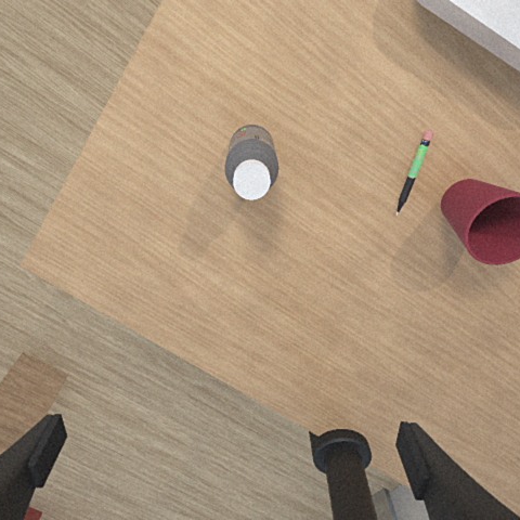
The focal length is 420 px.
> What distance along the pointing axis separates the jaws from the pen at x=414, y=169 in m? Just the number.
0.366
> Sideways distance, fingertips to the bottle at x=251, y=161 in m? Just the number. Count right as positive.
+0.006
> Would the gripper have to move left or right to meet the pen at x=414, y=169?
right
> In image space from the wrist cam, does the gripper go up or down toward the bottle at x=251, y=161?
up
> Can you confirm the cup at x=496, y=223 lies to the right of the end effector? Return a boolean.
True
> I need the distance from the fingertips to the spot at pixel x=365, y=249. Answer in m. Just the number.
0.419
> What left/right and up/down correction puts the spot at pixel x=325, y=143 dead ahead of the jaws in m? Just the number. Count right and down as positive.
+0.085, -0.010
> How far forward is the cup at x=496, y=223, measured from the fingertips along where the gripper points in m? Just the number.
0.342
